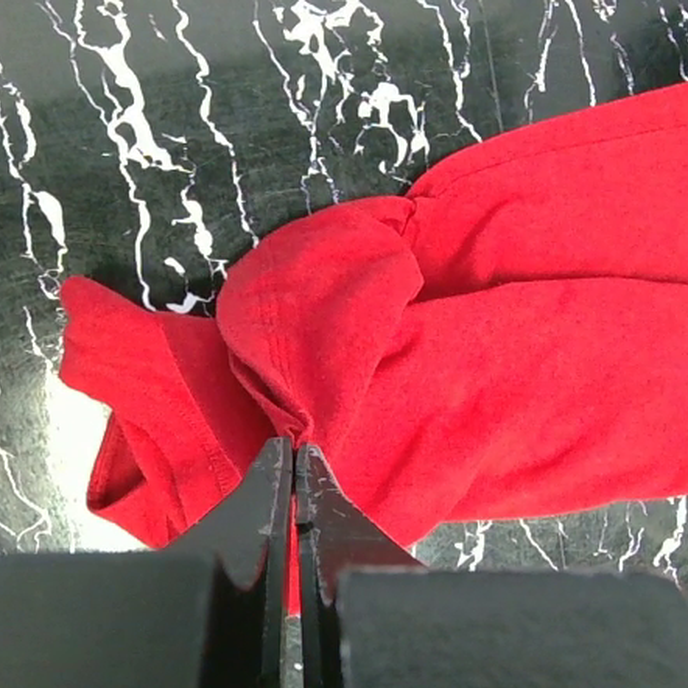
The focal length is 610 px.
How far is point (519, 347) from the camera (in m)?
0.334
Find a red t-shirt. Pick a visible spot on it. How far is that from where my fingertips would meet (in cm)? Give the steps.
Where the fingertips would meet: pixel (296, 458), depth ~ 14.9 cm
Red t-shirt: pixel (553, 344), depth ~ 33.8 cm
Ahead = object depth - fingertip depth = 33.8 - 14.9 = 18.9 cm
Right of the fingertips ~ 14.1 cm
Down from the fingertips ~ -3.9 cm
Distance = sqrt(ahead**2 + right**2 + down**2) = sqrt(18.9**2 + 14.1**2 + (-3.9)**2) = 23.9 cm
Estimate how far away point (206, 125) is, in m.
0.307
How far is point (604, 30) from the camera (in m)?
0.337
